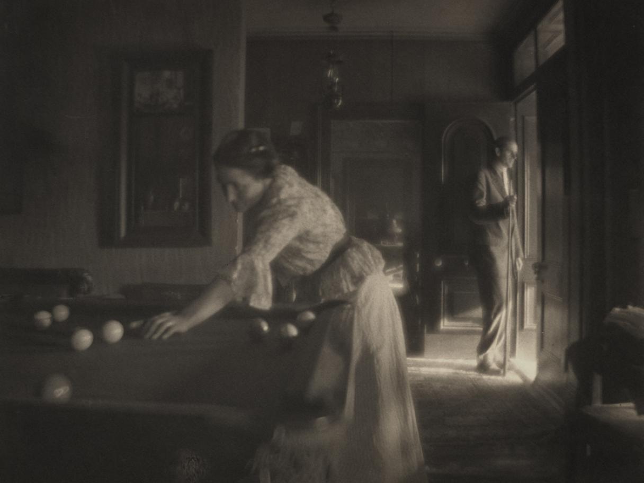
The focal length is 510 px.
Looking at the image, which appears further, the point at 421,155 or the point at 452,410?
the point at 421,155

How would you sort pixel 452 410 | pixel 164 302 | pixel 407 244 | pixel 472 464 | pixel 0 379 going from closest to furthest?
pixel 0 379 → pixel 164 302 → pixel 472 464 → pixel 452 410 → pixel 407 244

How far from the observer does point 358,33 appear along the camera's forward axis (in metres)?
3.19

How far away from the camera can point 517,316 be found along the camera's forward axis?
3.55 meters

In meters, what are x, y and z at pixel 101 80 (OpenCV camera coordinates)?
(-1.03, -0.75, 2.38)

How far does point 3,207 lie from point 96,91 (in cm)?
66

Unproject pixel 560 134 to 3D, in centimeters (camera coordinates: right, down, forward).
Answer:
(119, -54, 254)

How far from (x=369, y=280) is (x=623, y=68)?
1205 millimetres

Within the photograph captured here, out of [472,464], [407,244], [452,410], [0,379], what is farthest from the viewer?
[407,244]

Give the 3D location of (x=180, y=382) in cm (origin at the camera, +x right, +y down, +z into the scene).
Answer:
(-27, 27, 98)

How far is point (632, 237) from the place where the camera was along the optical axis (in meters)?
1.90

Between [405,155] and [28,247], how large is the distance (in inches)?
102

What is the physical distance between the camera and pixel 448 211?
3857mm

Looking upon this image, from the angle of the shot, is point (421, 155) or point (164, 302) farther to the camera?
point (421, 155)

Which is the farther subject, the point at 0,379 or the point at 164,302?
the point at 164,302

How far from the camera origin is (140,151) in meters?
2.36

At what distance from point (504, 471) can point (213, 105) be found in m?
2.03

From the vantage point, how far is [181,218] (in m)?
2.35

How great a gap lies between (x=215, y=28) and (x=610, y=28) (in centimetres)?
169

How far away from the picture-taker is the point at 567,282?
7.66 feet

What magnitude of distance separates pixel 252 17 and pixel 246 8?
0.12m

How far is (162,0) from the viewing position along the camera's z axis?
7.89 ft

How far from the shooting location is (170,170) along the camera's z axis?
234cm
